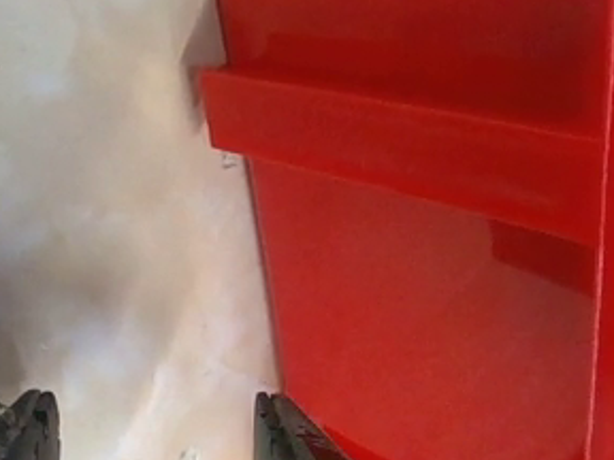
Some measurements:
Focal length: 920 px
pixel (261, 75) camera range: 148 millimeters
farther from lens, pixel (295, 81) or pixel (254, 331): pixel (254, 331)
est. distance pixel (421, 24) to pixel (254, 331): 82 millimeters
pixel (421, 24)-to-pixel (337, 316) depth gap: 43 millimeters
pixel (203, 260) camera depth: 173 millimeters
